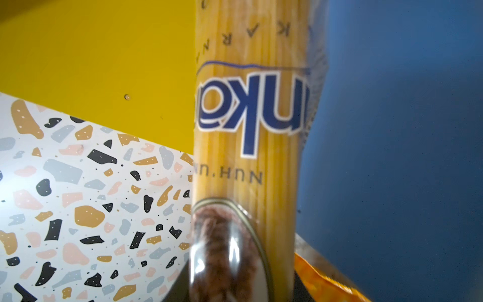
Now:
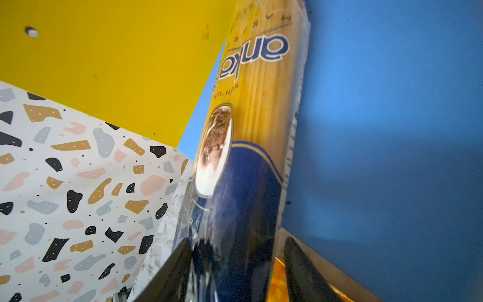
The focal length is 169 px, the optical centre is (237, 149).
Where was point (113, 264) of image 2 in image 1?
[175, 257]
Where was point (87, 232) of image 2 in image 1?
[157, 229]
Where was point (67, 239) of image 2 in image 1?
[144, 233]
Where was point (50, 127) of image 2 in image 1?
[132, 148]
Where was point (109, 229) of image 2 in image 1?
[172, 227]
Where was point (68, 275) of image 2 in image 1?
[145, 262]
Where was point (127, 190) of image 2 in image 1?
[184, 195]
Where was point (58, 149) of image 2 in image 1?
[138, 164]
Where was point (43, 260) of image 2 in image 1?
[130, 247]
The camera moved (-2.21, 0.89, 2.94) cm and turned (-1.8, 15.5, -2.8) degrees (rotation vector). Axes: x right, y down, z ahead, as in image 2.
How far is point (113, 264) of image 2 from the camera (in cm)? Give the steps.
Match in image 1: (175, 257)
Lens distortion: small, but non-square pixels can throw off triangulation
Estimated depth ≈ 45.9 cm
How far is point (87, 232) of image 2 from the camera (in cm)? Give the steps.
Match in image 1: (157, 229)
Lens distortion: small, but non-square pixels can throw off triangulation
Estimated depth ≈ 40.3 cm
